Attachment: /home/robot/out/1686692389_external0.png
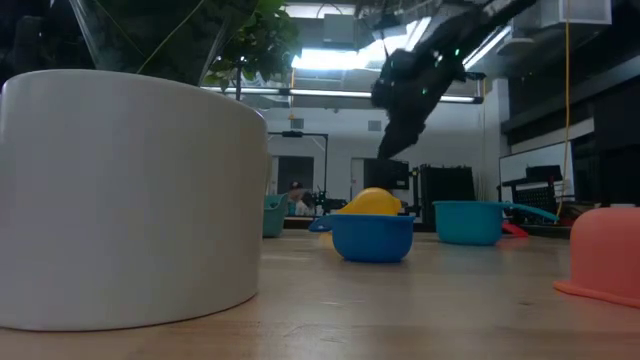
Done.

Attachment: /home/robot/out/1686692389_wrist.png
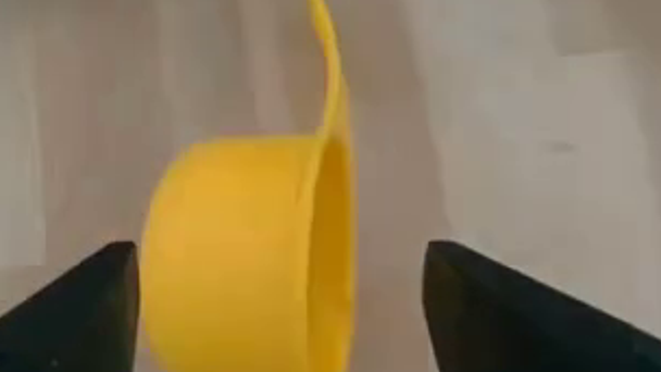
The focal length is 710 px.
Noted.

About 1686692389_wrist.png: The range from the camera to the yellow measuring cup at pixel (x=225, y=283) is 153 millimetres.
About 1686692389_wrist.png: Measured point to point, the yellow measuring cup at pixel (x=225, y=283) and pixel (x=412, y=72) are 115 millimetres apart.
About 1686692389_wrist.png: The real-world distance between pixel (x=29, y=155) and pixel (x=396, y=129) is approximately 126 millimetres.
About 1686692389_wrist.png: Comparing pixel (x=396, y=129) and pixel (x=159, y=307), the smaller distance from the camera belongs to pixel (x=159, y=307).
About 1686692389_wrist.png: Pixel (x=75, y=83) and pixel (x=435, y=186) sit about 128 millimetres from each other.
